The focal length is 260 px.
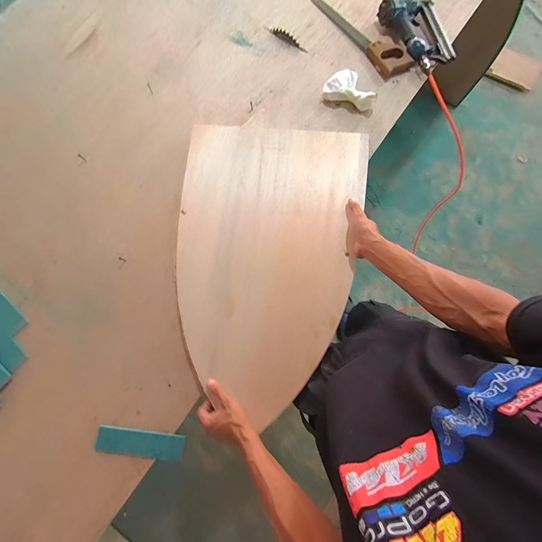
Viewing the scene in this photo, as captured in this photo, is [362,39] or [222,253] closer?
[222,253]

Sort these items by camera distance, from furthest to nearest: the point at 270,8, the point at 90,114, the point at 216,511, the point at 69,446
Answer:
the point at 216,511, the point at 270,8, the point at 90,114, the point at 69,446

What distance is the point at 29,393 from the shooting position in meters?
0.60

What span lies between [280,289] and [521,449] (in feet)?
1.57

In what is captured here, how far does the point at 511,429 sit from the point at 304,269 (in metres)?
0.46

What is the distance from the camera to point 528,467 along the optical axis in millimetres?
179

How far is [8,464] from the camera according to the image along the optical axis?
22.83 inches

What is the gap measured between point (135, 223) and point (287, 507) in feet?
2.29

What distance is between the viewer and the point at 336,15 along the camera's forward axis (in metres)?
0.82

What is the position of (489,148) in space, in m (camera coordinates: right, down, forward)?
(1.310, -0.730, 1.599)

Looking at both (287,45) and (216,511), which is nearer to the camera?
(287,45)

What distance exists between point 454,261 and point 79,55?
1.87m

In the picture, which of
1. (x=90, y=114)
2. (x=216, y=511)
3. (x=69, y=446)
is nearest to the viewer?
(x=69, y=446)

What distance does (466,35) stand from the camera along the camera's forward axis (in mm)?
1287

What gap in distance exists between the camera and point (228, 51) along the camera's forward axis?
2.615 feet

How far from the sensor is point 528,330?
0.31 metres

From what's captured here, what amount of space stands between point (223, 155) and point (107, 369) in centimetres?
59.9

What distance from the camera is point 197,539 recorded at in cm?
127.0

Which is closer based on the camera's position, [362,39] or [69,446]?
[69,446]

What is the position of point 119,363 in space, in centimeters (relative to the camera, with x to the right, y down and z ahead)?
(-35.5, 21.6, 61.3)

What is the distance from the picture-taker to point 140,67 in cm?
78.6

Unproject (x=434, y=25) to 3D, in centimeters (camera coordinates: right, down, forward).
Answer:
(48.3, -72.5, 79.1)

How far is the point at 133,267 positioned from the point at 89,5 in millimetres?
862
